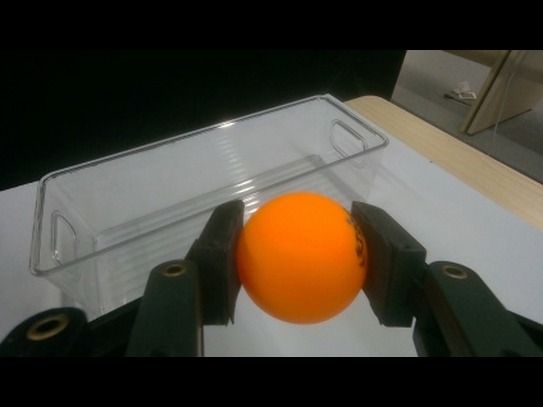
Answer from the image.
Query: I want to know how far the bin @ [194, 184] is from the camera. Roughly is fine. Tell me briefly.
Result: The depth is 11 inches.
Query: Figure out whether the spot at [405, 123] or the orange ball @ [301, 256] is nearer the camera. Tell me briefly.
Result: The orange ball @ [301, 256] is closer.
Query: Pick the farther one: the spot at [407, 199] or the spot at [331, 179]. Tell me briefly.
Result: The spot at [407, 199].
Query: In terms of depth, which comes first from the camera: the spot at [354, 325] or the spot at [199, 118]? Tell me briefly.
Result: That would be the spot at [354, 325].
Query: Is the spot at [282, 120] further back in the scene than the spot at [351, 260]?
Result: yes
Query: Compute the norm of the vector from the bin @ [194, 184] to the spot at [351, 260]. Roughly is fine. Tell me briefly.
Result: I'd say 9 inches.
